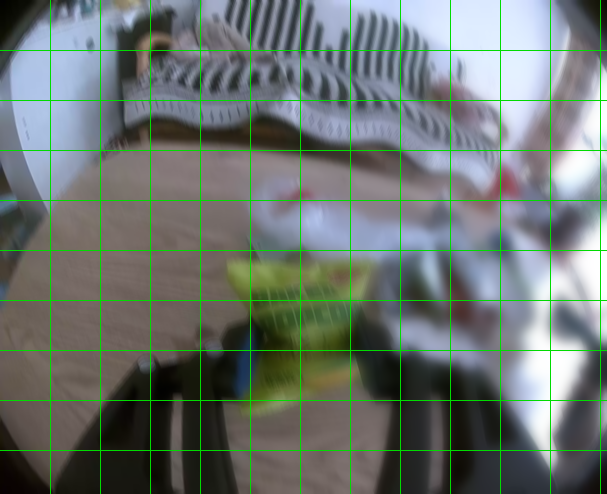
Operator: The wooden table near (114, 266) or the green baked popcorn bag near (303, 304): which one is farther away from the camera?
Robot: The wooden table is further.
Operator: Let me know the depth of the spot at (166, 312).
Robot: Estimated at 165 millimetres.
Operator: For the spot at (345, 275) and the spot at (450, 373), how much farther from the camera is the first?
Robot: 46 millimetres, approximately.
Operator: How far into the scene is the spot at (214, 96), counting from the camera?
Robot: Roughly 607 millimetres.
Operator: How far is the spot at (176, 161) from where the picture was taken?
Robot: 289 millimetres.
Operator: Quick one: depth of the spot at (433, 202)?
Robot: Estimated at 359 millimetres.
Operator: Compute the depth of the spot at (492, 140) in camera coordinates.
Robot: Its depth is about 840 millimetres.
